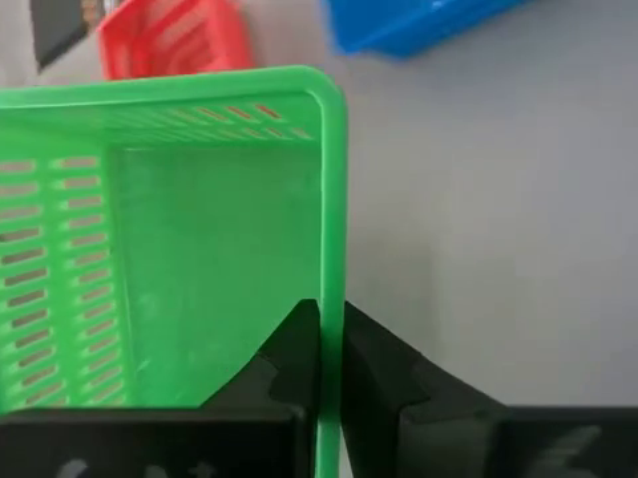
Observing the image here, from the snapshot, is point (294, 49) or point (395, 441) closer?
point (395, 441)

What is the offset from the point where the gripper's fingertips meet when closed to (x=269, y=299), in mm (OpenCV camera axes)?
(-20, 2, 49)

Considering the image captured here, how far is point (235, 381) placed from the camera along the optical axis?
0.06 metres

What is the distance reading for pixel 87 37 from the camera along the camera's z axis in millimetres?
1694

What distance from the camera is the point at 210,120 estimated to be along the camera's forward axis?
0.373ft

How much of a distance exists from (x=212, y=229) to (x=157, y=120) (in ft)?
0.18

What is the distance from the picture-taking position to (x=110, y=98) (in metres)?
0.09

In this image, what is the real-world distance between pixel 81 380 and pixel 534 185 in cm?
23.9

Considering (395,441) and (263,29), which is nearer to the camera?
(395,441)

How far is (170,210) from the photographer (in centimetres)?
16.3

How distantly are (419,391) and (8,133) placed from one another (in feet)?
0.47

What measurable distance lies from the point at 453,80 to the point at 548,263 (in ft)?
0.38

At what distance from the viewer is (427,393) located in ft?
0.21

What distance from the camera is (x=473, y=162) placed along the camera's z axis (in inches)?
10.03

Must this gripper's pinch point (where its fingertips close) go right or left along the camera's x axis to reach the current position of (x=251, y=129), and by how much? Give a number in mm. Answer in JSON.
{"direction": "left", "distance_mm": 21}

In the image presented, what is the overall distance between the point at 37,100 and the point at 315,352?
0.273 feet

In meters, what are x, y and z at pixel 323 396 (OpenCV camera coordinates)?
(0.001, 0.032, 0.088)

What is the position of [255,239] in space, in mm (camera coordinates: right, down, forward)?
(-23, 0, 156)

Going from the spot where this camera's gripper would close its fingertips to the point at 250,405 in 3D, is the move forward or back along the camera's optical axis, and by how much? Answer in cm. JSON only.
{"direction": "back", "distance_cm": 5.3}

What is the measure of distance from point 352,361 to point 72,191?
0.13 metres

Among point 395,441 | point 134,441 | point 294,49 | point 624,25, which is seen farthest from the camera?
point 294,49

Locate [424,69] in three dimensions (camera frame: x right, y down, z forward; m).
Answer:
(0.063, -0.103, 0.267)

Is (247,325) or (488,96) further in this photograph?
(488,96)

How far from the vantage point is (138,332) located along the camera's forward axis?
0.18 m

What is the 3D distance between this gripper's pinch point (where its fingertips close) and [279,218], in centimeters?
5.3

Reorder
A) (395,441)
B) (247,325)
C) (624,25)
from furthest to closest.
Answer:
(624,25), (247,325), (395,441)

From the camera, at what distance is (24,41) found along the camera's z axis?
6.351ft
